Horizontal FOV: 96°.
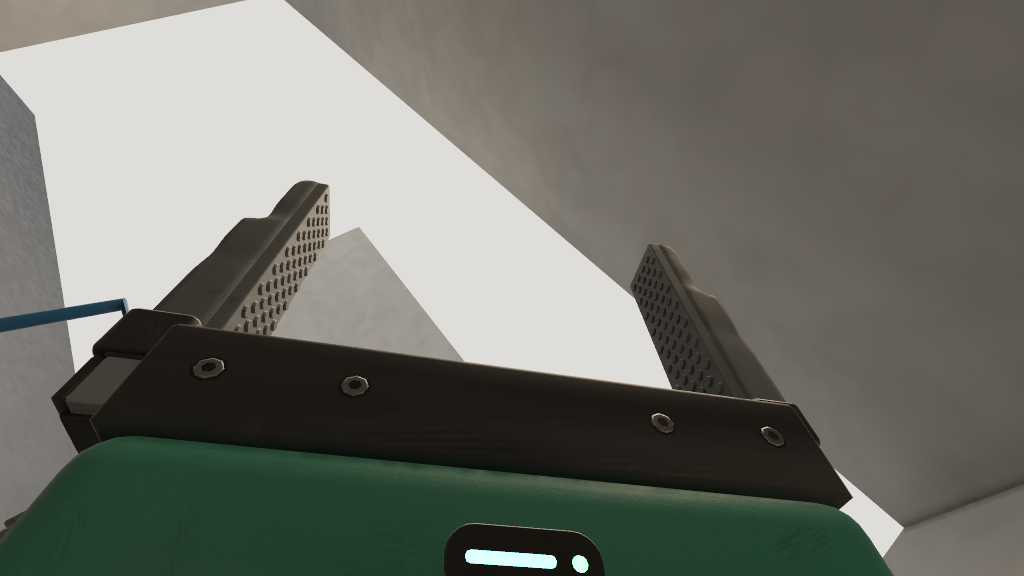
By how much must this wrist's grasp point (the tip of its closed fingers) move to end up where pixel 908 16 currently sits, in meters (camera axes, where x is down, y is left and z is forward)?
(-0.699, -1.054, 1.050)

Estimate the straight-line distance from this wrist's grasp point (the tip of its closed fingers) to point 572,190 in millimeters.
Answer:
2703

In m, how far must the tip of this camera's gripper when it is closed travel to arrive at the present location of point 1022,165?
1.676

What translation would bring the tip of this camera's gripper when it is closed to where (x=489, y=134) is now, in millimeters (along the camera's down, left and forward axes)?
(-1075, 153, 3110)

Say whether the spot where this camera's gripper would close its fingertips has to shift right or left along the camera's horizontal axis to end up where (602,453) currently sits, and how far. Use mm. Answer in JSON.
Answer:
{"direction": "right", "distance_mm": 21}

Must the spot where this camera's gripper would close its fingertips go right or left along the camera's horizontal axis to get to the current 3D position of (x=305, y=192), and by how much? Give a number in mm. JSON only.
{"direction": "left", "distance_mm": 56}

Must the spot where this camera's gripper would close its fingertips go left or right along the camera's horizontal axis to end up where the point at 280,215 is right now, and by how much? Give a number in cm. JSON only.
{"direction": "left", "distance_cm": 5.7}

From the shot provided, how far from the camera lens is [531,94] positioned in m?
2.669

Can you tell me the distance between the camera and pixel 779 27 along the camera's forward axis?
1471 millimetres

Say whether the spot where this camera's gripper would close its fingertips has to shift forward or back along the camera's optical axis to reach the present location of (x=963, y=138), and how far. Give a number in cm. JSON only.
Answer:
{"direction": "forward", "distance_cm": 107.4}

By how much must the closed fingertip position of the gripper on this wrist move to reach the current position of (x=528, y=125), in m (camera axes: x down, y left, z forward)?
(-0.985, -0.109, 2.673)

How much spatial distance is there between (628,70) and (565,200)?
968 millimetres

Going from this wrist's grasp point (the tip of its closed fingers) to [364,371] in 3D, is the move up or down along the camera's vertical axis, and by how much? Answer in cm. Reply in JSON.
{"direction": "down", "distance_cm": 3.1}

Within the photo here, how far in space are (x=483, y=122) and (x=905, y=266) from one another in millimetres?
2558

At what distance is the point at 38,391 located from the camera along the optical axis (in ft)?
9.471

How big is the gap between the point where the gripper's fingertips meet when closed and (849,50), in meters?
1.694

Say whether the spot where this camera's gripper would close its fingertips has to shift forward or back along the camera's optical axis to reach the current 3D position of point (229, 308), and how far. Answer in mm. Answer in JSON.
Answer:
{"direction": "back", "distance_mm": 68}

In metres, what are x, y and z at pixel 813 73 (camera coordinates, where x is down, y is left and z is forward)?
(-0.678, -0.953, 1.454)

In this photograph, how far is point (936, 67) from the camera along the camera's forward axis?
1216 millimetres

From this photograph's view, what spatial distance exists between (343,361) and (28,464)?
3645 millimetres
